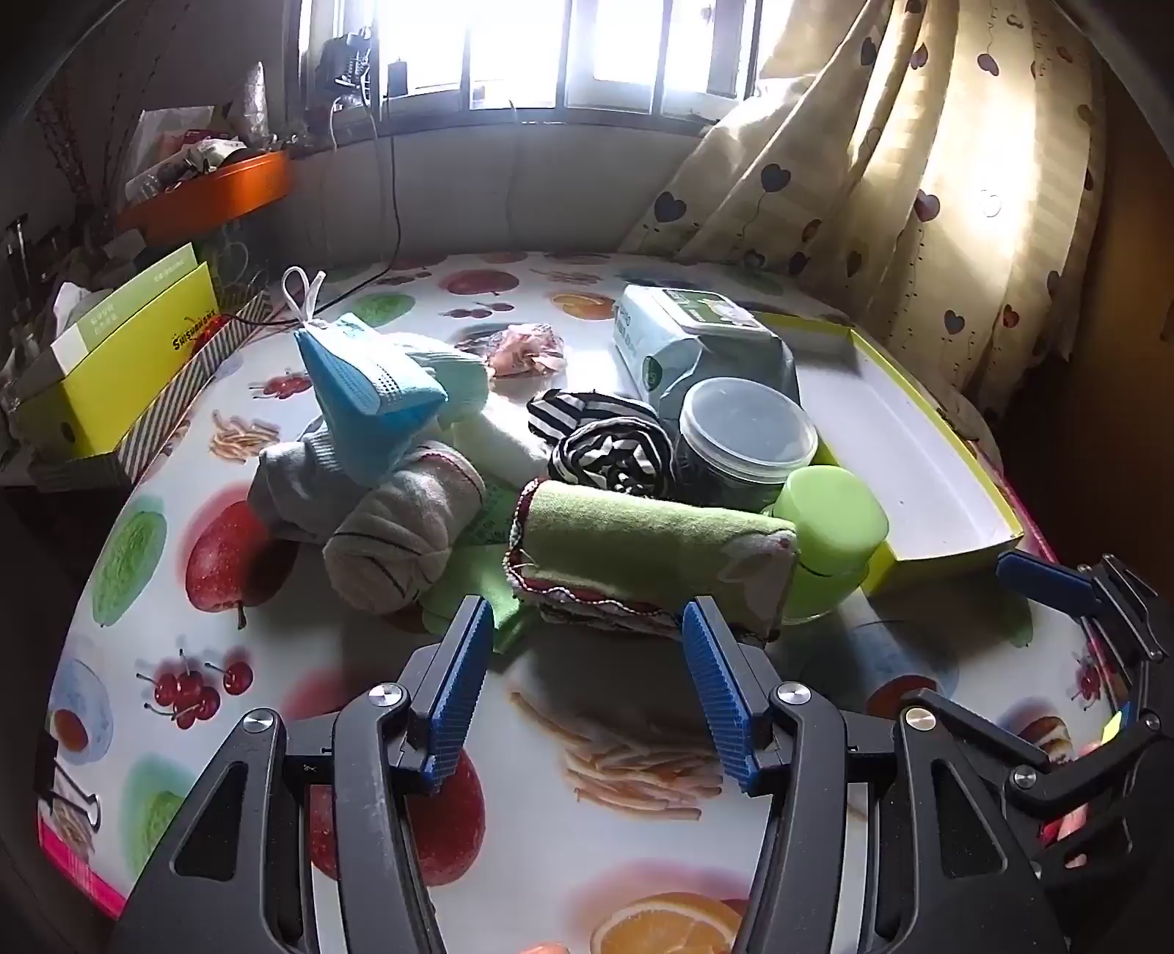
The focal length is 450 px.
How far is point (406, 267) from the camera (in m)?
0.522
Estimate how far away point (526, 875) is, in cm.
11.6
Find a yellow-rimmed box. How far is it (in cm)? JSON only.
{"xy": [878, 425], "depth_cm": 31.8}
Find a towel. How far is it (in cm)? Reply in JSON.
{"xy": [617, 561], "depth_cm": 16.9}
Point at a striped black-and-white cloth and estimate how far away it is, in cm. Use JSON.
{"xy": [609, 442], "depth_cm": 22.2}
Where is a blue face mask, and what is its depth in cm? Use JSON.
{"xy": [376, 398], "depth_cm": 14.7}
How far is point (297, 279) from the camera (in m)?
0.516
